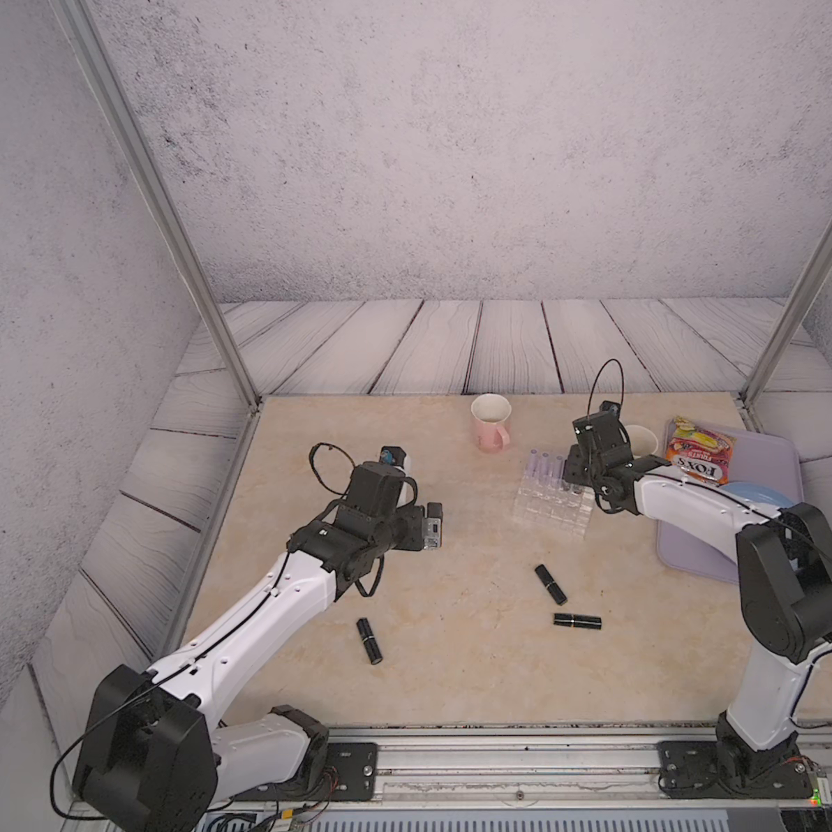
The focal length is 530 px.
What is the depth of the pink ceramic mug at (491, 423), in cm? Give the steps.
Opposite edges: (491, 392), (491, 454)
Actual span ≈ 12.8 cm
Apparent span = 454 - 392 = 62 px
Distance from the camera = focal length × actual span / apparent span = 530 × 12.8 / 62 = 109.4 cm
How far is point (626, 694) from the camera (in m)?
0.819
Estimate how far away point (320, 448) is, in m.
0.641
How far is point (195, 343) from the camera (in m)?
1.044
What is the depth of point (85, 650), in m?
0.737
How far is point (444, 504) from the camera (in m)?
1.051
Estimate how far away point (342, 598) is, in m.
0.591
